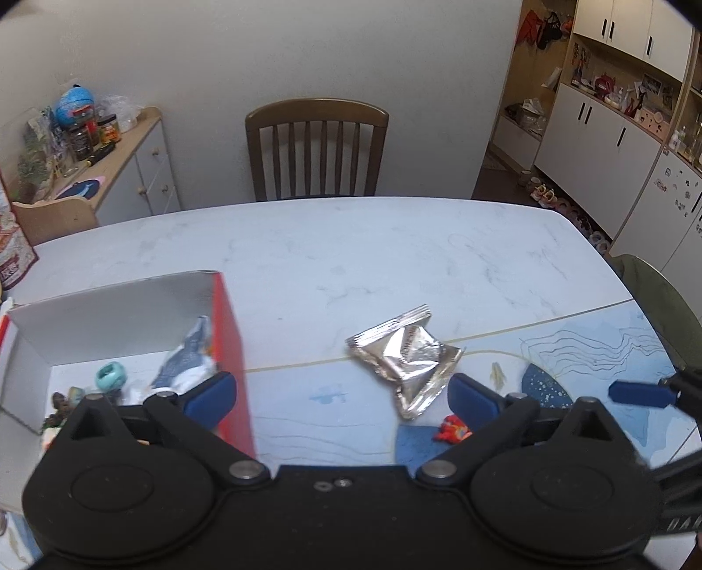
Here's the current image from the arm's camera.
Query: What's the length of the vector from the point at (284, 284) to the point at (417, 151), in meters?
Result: about 0.973 meters
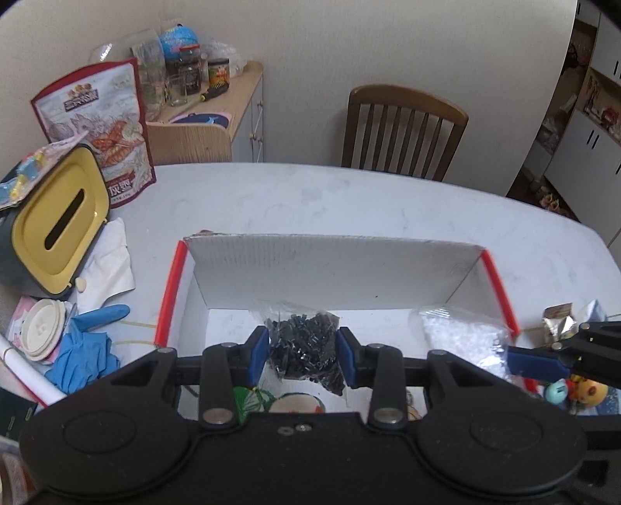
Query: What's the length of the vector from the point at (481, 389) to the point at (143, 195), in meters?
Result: about 0.467 meters
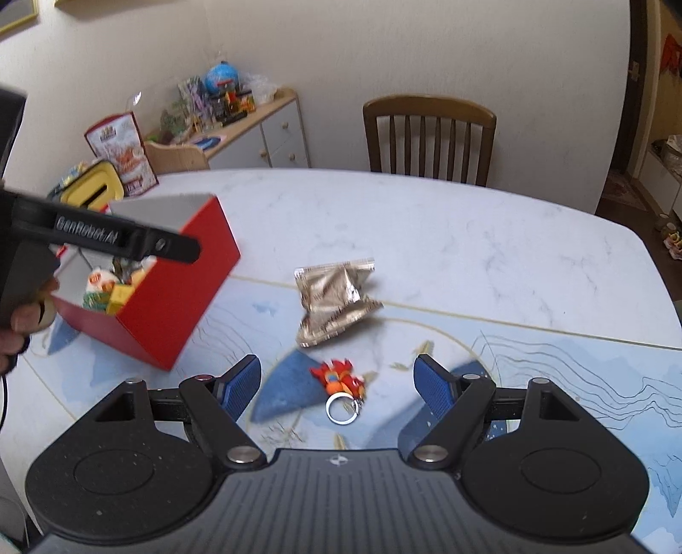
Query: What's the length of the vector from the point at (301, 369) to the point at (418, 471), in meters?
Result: about 0.276 meters
